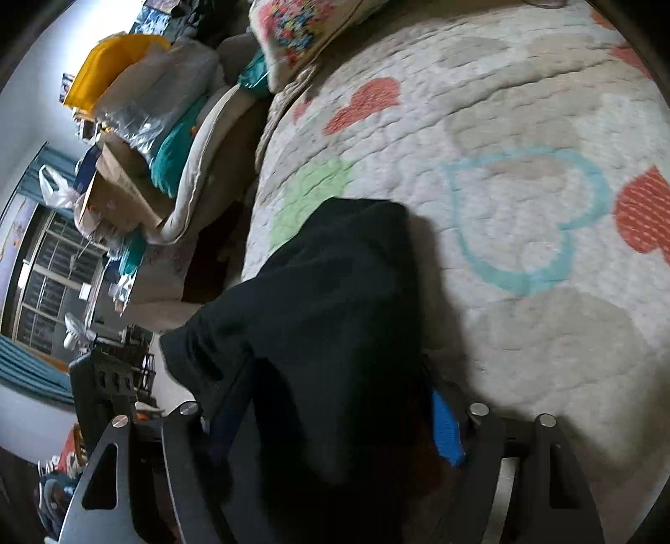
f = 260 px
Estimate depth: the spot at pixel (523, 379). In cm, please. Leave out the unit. 8.0
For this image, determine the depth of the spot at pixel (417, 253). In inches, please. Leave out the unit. 5.2
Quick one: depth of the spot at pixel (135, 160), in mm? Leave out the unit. 565
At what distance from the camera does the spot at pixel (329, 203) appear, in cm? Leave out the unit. 16.6
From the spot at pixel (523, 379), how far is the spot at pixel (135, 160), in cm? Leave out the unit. 96.4
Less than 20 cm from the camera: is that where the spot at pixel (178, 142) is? No.
